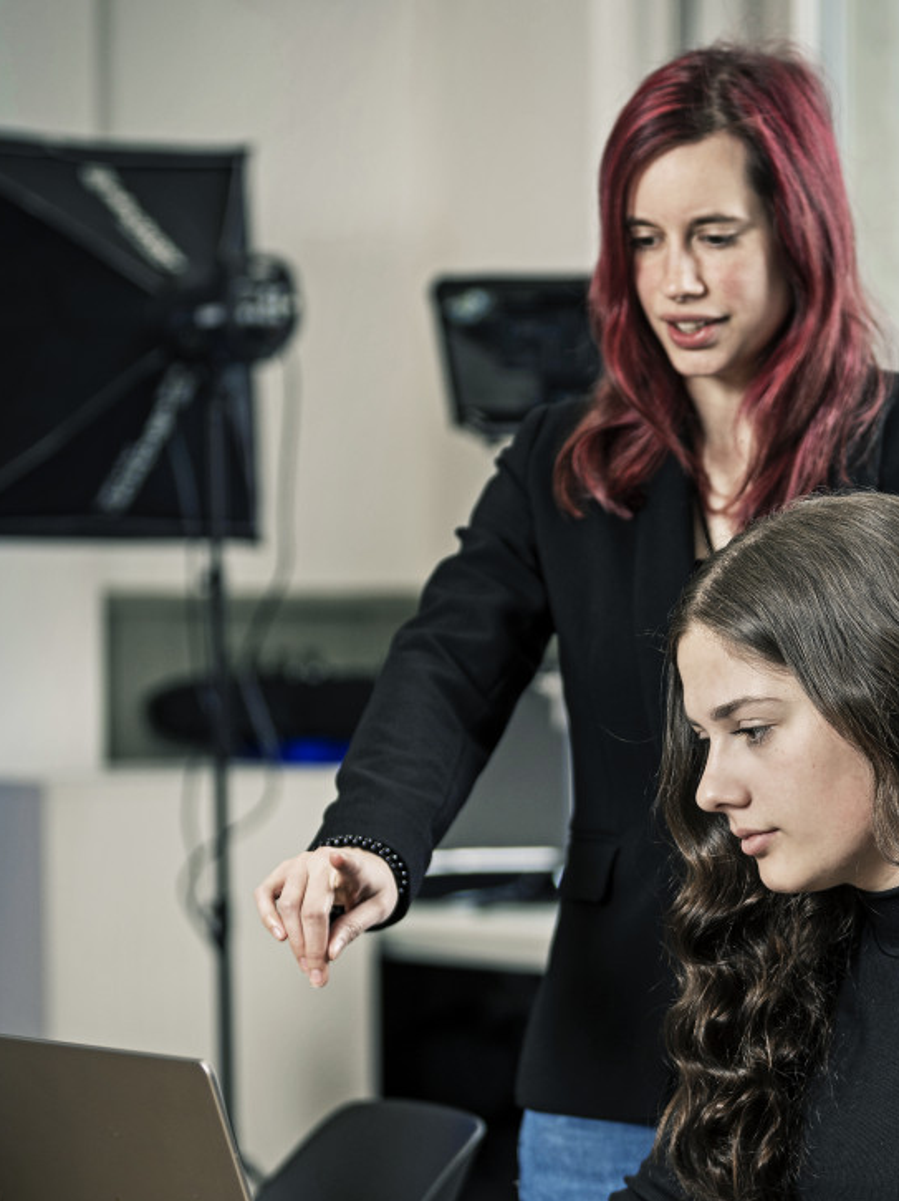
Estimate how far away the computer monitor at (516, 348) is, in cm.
414.1
